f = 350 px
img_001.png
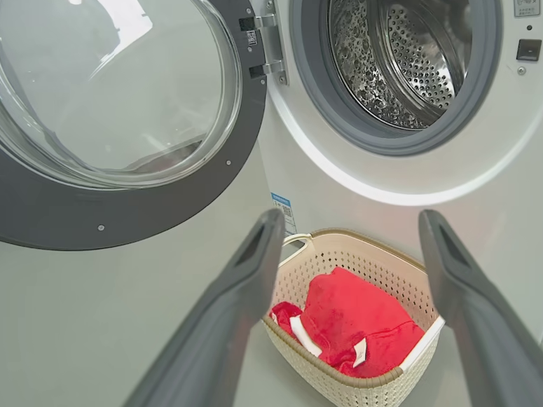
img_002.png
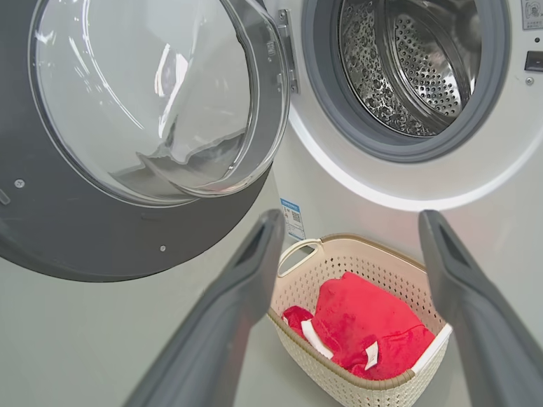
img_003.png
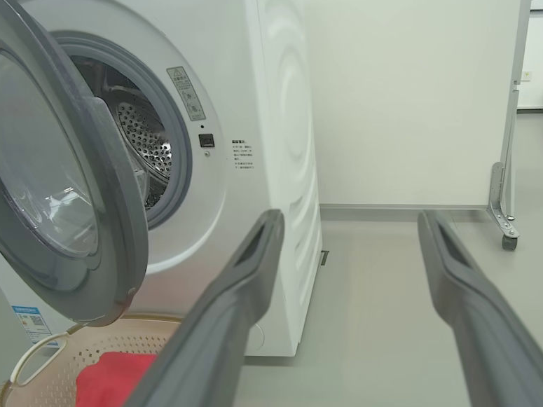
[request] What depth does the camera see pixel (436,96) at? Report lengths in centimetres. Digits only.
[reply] 98.9
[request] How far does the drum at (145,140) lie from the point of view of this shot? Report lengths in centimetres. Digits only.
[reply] 60.5
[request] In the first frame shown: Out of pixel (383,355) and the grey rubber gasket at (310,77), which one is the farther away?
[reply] grey rubber gasket at (310,77)
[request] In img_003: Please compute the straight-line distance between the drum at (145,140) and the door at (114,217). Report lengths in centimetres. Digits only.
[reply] 23.5
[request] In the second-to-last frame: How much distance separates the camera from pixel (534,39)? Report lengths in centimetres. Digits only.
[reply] 31.4
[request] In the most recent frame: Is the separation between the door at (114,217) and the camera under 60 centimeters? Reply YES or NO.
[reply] YES.
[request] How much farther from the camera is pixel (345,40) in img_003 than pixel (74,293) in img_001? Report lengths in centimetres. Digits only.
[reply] 16.1
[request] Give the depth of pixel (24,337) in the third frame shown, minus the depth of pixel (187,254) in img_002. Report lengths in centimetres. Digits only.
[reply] 45.9
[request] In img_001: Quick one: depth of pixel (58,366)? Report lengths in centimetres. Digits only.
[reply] 66.0
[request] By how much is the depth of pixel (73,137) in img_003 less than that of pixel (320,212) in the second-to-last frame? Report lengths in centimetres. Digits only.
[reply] 31.3
